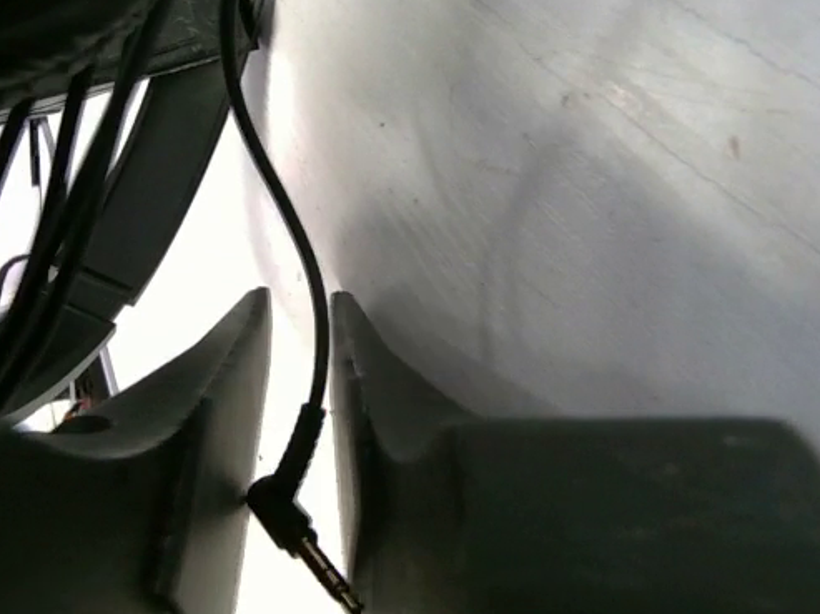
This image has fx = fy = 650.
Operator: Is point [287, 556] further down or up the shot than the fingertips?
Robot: down
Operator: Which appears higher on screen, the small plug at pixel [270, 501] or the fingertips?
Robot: the fingertips
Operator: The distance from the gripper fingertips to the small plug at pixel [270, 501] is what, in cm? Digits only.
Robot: 4.4
